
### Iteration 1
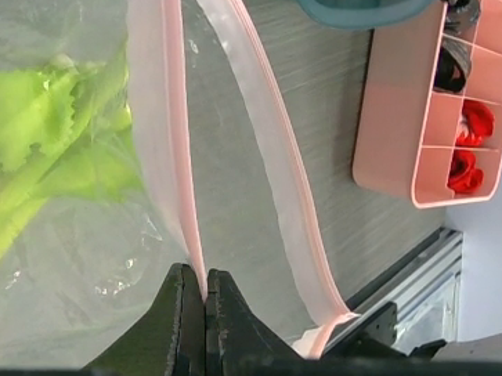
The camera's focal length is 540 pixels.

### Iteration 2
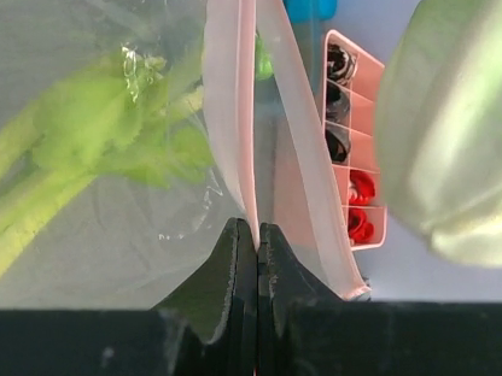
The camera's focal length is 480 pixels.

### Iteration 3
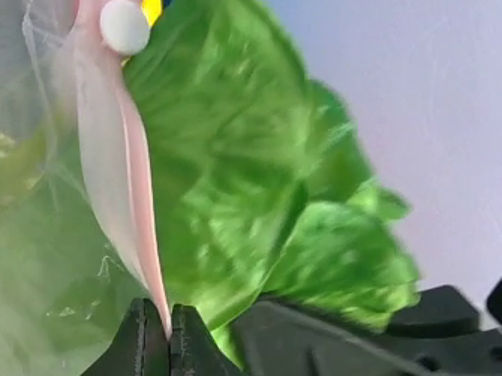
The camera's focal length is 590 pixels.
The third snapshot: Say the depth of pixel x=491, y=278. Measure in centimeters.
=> approx. 79 centimetres
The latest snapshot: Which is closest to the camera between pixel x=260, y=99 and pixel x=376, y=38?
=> pixel x=260, y=99
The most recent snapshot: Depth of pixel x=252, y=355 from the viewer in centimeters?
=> approx. 19 centimetres
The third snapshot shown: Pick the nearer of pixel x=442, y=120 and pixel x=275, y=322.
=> pixel x=275, y=322
